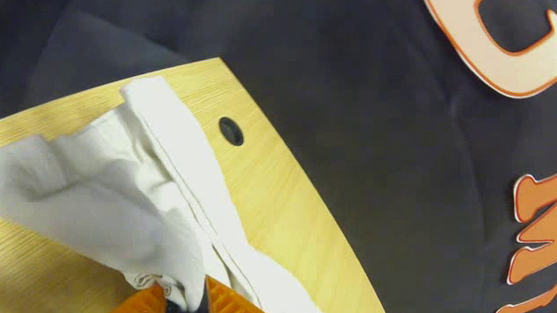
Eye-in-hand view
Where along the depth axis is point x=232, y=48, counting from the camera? approx. 47.7 centimeters
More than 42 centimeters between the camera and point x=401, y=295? yes
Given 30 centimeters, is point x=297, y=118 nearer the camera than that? no
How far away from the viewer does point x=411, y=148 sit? approx. 46.0 centimeters
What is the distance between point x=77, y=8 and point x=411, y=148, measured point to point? approx. 63.6 centimeters
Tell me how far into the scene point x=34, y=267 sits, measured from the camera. approx. 12.2 centimeters
